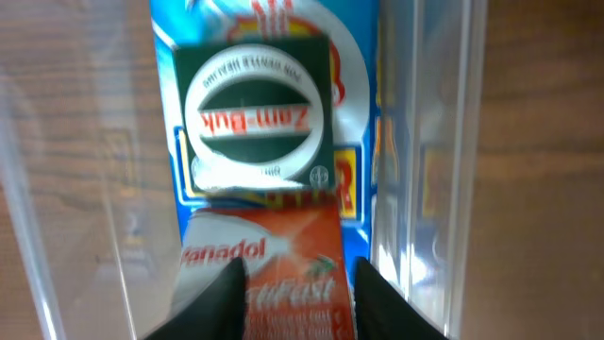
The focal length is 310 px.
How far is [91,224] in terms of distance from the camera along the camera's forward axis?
20.7 cm

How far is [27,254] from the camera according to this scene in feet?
0.71

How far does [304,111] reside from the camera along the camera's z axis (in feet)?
0.44

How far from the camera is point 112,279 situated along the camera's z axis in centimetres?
21.5

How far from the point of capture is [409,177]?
181mm

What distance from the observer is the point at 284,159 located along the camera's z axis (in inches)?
5.38

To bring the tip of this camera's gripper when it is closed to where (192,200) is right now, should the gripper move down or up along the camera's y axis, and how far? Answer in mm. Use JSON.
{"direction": "up", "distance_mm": 20}

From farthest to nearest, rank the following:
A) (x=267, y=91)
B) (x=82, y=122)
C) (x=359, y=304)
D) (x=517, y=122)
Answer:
1. (x=82, y=122)
2. (x=517, y=122)
3. (x=267, y=91)
4. (x=359, y=304)

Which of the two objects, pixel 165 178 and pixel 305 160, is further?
pixel 165 178

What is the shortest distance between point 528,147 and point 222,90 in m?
0.17

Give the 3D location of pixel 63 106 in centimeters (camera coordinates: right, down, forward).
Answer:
(-14.8, -3.9, 19.0)

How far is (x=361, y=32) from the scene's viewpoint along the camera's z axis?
134mm

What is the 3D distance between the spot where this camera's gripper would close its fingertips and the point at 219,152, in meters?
0.07

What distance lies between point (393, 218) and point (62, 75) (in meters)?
0.22

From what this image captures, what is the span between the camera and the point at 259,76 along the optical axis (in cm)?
13.0

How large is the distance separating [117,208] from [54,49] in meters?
0.10

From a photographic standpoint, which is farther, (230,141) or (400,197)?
(400,197)

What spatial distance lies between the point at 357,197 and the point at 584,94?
0.14 m

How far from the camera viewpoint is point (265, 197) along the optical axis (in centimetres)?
14.3

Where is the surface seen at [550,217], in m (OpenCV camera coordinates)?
(0.149, 0.029, 0.180)

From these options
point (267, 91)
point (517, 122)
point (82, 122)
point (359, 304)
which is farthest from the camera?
point (82, 122)

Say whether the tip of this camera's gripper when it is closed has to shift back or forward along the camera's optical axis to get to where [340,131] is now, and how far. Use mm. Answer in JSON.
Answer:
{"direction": "forward", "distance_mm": 47}

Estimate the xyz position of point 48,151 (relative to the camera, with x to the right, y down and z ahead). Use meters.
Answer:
(-0.164, -0.011, 0.198)

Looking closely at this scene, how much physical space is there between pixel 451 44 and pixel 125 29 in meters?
0.18

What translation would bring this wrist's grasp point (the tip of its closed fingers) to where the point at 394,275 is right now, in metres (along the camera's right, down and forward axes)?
(0.062, 0.034, 0.102)

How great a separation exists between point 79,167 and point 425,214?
0.730 feet

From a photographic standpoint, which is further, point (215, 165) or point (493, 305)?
point (493, 305)
